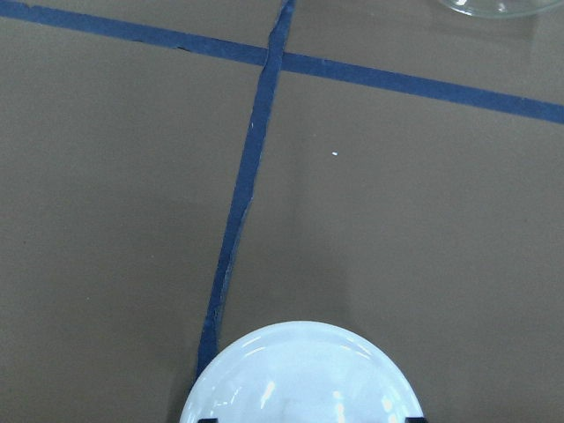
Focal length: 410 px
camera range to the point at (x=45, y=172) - 8.2 inches
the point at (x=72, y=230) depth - 8.0 inches
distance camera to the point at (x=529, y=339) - 7.6 inches
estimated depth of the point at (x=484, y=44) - 8.4 inches
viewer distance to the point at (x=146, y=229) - 8.0 inches
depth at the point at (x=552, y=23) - 8.4 inches
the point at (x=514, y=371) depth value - 7.6 inches
